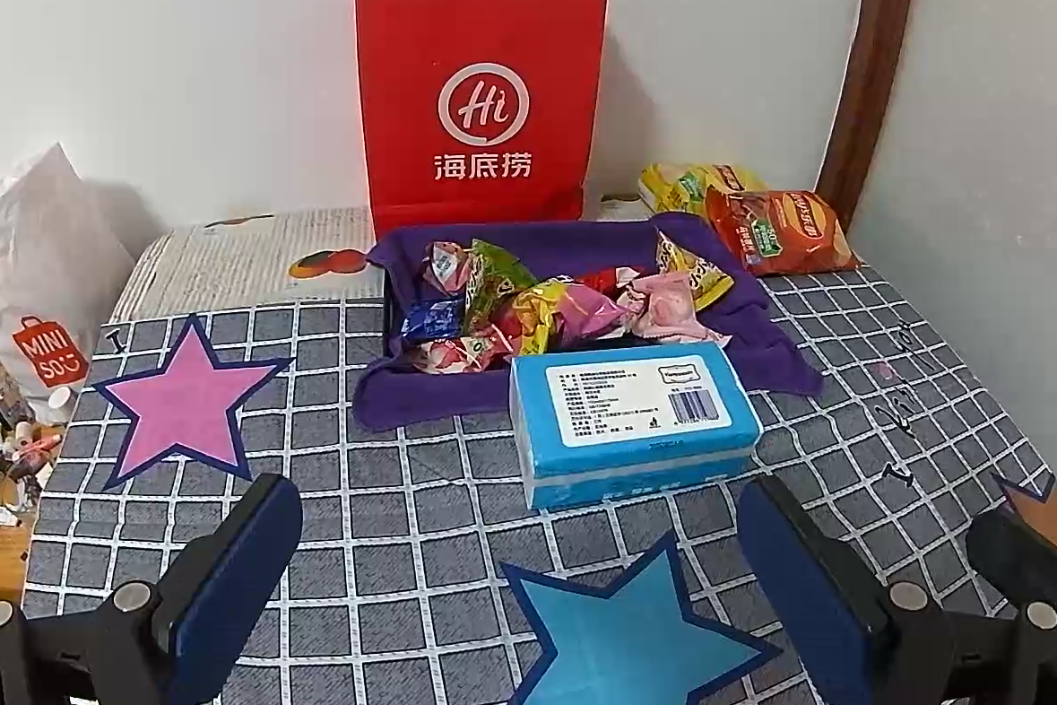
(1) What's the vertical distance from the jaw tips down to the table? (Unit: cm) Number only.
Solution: 19.9
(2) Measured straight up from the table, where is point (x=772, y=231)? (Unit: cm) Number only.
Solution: 4.7
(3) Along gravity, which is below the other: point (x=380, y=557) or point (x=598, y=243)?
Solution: point (x=380, y=557)
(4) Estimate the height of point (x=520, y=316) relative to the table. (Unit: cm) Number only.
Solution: 4.1
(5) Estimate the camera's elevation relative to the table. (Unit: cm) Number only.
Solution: 30.9
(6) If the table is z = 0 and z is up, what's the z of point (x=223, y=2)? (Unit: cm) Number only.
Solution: 26.6
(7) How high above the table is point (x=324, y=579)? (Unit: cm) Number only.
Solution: 0.0
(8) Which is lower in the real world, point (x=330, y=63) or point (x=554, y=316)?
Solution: point (x=554, y=316)
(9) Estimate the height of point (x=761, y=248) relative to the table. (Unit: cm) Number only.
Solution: 3.5
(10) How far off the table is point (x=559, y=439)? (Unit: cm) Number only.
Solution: 5.2
